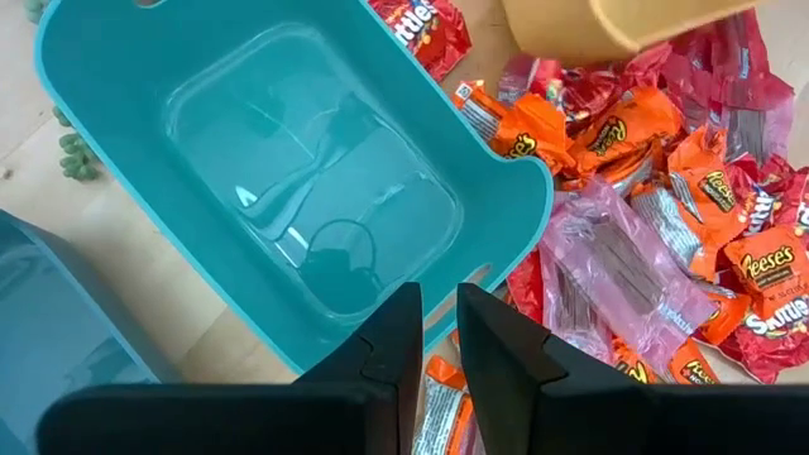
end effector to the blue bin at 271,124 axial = 0.156 meters
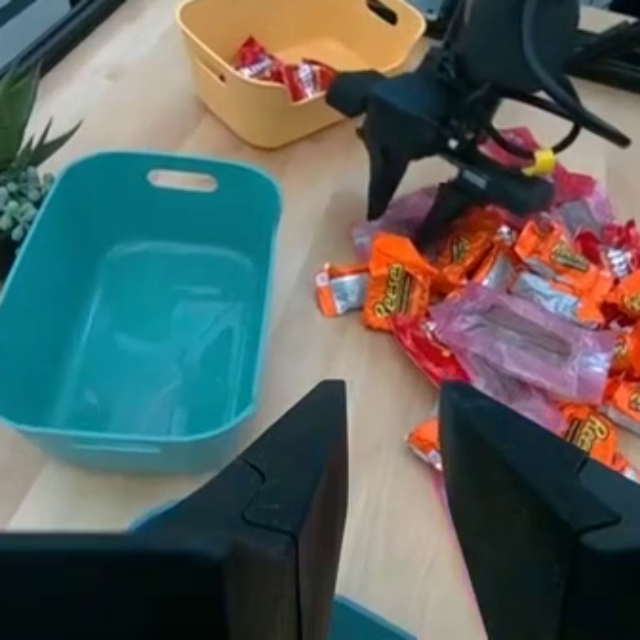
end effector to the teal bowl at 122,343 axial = 0.281 meters
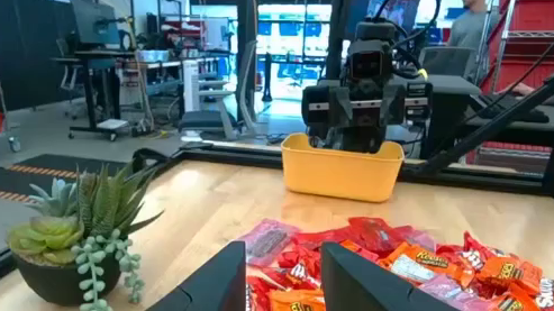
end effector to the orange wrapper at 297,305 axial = 0.165 meters
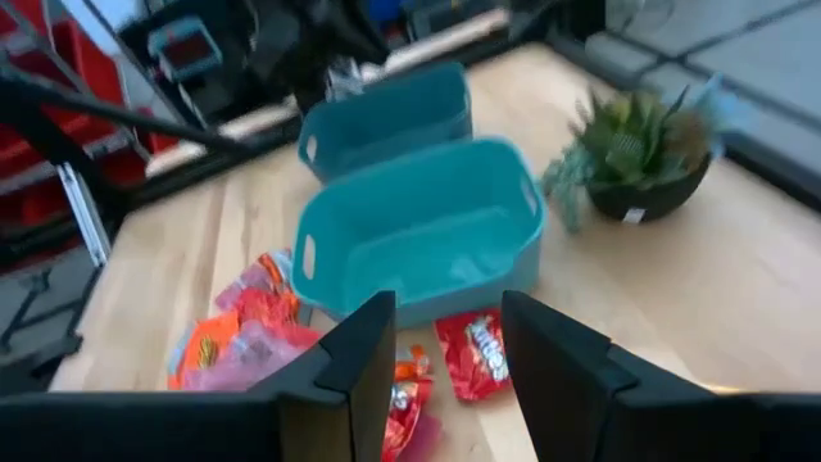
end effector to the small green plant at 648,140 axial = 0.206 meters
